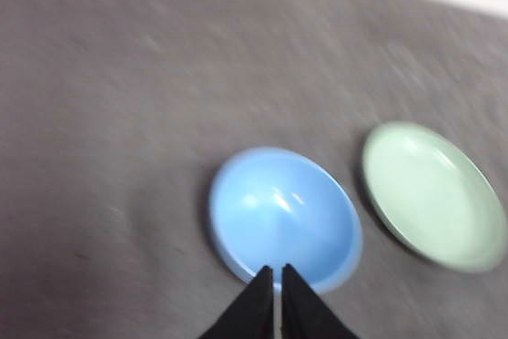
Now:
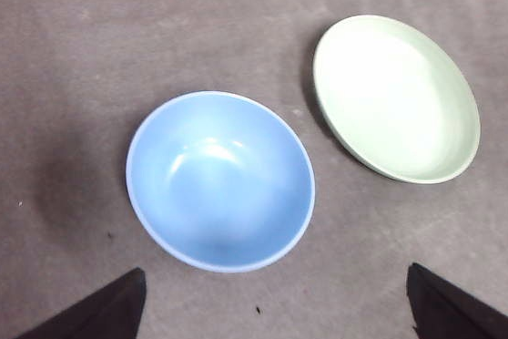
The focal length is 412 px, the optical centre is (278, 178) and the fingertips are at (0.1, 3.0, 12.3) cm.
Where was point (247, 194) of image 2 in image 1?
[298, 241]
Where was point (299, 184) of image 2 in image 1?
[344, 238]
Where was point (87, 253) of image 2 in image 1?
[161, 261]
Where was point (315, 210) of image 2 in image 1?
[351, 271]
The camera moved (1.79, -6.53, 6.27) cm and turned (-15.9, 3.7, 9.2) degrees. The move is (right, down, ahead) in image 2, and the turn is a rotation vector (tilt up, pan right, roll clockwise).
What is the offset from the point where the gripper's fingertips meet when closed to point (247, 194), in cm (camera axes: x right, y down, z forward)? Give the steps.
Same point in image 1: (298, 241)
Lens distortion: small
Without the rotation = (298, 241) rotated by (15.9, -3.7, -9.2) degrees = (272, 124)
Shift in y = 124 - 194 = -70 px
Pixels from centre = 124 - 178 = -54 px
Depth = (focal length * move down - pixels from centre * move ahead) / shift = (412 * (-6.53) - (-54) * 6.27) / (-70) = (-2690.36 - (-338.58)) / (-70) = -2351.78 / (-70) = 33.6 cm
Right of the camera = (x - centre x) * depth / focal length = (247 - 278) * 33.6 / 412 = -2.5 cm
Down from the camera = (y - centre y) * depth / focal length = (194 - 178) * 33.6 / 412 = 1.3 cm
From the fingertips = (right, down, depth) - fingertips = (-2.5, 1.3, 33.6) - (0.1, 3.0, 12.3) = (-2.6, -1.7, 21.3) cm
Between the fingers? no
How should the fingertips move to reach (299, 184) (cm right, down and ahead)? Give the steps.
Same point in image 1: (344, 238)
Lens distortion: small
Without the rotation = (344, 238) rotated by (15.9, -3.7, -9.2) degrees = (316, 114)
Shift in y = 114 - 184 = -70 px
Pixels from centre = 114 - 178 = -64 px
Depth = (focal length * move down - pixels from centre * move ahead) / shift = (412 * (-6.53) - (-64) * 6.27) / (-70) = (-2690.36 - (-401.28)) / (-70) = -2289.08 / (-70) = 32.7 cm
Right of the camera = (x - centre x) * depth / focal length = (299 - 278) * 32.7 / 412 = 1.7 cm
Down from the camera = (y - centre y) * depth / focal length = (184 - 178) * 32.7 / 412 = 0.5 cm
From the fingertips = (right, down, depth) - fingertips = (1.7, 0.5, 32.7) - (0.1, 3.0, 12.3) = (1.6, -2.5, 20.4) cm
Between the fingers? no
